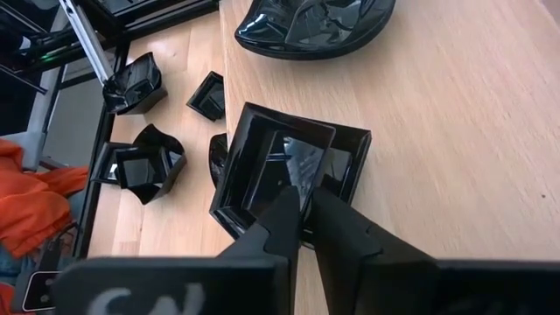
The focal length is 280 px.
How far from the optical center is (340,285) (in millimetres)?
76

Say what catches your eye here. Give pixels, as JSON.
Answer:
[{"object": "square black plate", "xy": [272, 166]}, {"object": "leaf-like black plate", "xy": [315, 22]}]

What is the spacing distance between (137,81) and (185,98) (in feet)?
0.258

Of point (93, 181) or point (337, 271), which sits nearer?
point (337, 271)

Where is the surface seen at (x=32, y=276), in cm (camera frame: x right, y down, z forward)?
(-30.0, 14.6, 34.4)

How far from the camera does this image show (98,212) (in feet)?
1.381

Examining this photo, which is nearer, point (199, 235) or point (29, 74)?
point (199, 235)

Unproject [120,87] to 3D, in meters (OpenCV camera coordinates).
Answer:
(-0.249, -0.111, 0.444)

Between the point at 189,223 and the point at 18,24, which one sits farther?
the point at 18,24

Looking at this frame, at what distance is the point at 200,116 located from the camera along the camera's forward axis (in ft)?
1.359

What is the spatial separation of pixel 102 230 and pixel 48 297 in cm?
9.5

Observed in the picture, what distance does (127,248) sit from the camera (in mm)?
379

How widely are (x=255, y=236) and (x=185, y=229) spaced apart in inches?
12.53

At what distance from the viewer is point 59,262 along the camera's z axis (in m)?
0.376

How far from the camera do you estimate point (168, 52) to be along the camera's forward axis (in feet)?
1.628

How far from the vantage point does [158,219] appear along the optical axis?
1.237ft

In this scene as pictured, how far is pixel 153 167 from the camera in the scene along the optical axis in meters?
0.379

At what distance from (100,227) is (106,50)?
345 mm
